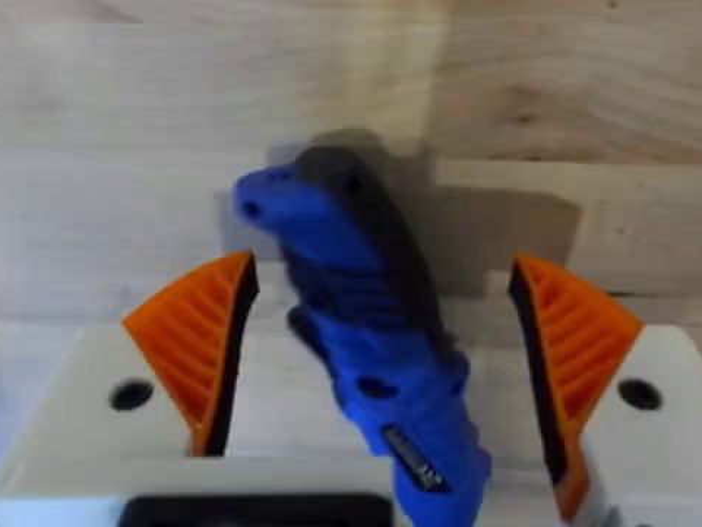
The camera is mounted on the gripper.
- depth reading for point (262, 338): 25.5 centimeters
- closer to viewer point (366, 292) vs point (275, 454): Point (366, 292)
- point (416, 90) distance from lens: 18.0 centimeters
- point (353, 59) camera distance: 17.7 centimeters
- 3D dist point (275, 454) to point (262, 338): 8.7 centimeters
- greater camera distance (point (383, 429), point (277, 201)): Point (383, 429)
